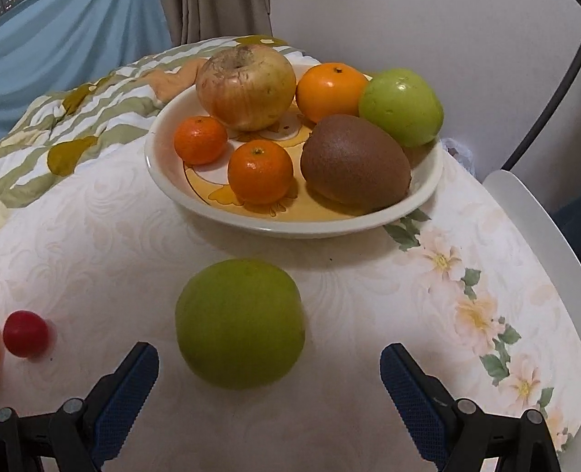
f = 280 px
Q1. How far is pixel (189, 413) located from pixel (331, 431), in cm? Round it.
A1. Roughly 7 centimetres.

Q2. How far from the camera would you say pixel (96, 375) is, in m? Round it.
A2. Roughly 0.11 metres from the viewpoint.

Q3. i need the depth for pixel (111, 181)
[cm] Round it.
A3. Roughly 19 centimetres from the viewpoint.

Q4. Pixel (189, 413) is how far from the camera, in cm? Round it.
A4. 10 centimetres or so.

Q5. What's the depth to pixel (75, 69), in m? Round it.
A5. 0.85 metres or so.

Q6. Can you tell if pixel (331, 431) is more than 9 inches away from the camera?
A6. nope

